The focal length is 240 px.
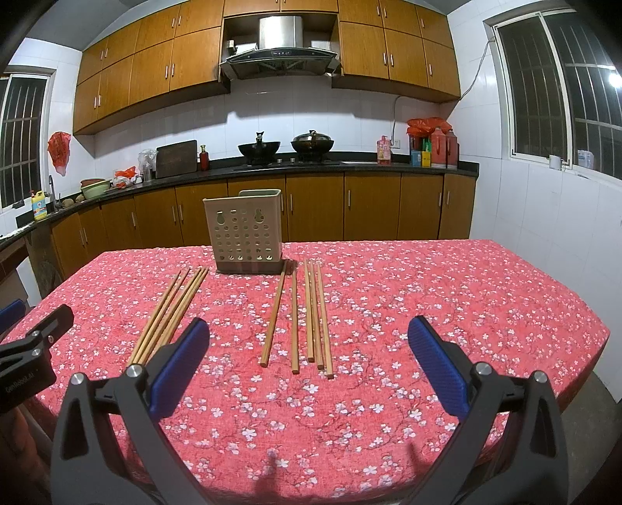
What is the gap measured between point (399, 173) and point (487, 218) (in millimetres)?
852

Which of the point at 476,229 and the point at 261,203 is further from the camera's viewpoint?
the point at 476,229

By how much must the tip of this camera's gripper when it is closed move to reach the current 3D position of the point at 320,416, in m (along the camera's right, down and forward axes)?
(0.008, 0.110, 0.048)

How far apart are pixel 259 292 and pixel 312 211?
1.247 metres

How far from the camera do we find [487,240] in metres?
0.595

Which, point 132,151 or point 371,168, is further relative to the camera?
point 132,151

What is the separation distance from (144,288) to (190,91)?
1816mm

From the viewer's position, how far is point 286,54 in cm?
124.8

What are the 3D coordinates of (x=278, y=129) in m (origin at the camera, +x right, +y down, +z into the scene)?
(-0.274, -1.058, 1.842)

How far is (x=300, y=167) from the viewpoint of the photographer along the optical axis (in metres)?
1.456

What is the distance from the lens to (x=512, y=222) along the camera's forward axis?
48.96 inches

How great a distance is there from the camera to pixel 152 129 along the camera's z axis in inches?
65.71

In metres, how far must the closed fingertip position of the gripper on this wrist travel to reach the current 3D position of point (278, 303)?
0.221

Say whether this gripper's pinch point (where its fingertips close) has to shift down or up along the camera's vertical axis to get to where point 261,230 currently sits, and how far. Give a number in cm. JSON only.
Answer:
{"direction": "up", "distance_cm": 7.6}

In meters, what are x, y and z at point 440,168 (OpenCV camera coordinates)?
(1.004, -0.656, 1.565)

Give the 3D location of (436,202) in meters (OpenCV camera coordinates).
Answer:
(0.976, -0.389, 1.632)

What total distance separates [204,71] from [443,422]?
2.081 meters

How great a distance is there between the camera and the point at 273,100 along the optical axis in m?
1.739

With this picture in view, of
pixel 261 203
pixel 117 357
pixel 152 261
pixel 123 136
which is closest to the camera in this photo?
pixel 117 357

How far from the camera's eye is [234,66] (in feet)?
4.289

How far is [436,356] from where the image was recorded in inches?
3.05

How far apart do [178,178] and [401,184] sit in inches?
63.38

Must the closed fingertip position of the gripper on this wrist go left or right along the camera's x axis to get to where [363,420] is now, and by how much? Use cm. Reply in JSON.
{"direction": "right", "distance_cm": 4.6}

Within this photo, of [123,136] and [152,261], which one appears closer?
[152,261]

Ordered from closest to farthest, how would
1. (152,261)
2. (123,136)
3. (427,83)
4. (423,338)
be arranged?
(423,338)
(152,261)
(427,83)
(123,136)

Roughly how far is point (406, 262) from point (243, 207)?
336 mm

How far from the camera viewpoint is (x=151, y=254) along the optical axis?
20.78 inches
